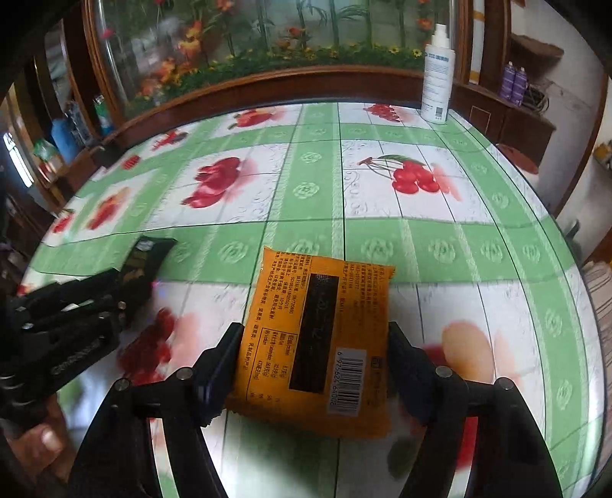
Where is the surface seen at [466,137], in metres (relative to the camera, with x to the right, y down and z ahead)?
(0.218, -0.178, 0.245)

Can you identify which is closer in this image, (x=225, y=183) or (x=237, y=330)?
(x=237, y=330)

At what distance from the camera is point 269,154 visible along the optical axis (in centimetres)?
24.1

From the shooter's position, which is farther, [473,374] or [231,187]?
[231,187]

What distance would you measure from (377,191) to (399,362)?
145 mm

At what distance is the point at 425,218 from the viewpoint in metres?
0.166

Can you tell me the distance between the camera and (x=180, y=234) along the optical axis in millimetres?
181

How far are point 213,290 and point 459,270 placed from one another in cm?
16.6

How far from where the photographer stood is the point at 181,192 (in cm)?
22.0

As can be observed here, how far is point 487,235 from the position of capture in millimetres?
153

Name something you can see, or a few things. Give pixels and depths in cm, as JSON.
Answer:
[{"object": "white spray bottle", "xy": [438, 82], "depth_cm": 22.5}, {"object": "orange snack packet", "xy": [317, 337], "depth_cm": 10.1}]

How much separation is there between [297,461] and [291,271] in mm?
100

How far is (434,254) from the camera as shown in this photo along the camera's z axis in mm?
146

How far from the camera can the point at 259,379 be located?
0.090m

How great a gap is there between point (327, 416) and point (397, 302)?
2.99 inches

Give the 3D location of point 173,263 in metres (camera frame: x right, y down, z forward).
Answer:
(-0.108, 0.000, 0.162)

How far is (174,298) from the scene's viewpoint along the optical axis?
144 millimetres

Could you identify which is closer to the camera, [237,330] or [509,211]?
[237,330]
